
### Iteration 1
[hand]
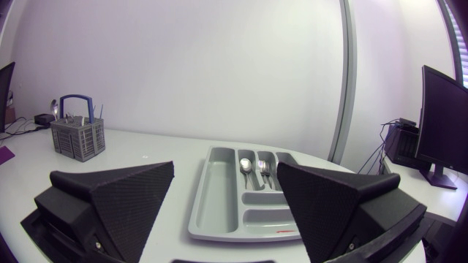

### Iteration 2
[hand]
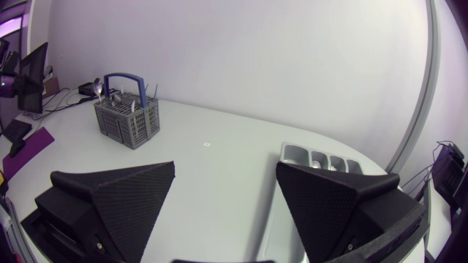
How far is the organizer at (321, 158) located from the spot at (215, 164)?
32.0 centimetres.
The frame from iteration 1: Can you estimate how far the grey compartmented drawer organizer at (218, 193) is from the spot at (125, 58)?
79.2 centimetres.
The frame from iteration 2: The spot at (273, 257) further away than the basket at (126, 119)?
No.
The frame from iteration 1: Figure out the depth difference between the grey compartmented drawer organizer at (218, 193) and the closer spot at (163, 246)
17.8 centimetres.
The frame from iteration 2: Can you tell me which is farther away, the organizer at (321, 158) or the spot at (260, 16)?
The spot at (260, 16).
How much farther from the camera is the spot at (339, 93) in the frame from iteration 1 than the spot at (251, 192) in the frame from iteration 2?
43.8 centimetres.
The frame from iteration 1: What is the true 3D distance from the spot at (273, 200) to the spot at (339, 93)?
81.6 centimetres.
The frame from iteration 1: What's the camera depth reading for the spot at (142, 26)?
67.3 centimetres.
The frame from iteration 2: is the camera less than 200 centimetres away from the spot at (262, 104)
Yes.
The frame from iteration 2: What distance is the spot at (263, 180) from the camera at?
40.9 centimetres.
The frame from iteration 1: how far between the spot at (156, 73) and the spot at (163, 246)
73.4 centimetres.
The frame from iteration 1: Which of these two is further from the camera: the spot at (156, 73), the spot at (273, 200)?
The spot at (156, 73).
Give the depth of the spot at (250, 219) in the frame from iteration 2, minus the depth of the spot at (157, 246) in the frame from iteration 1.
10.1 centimetres.
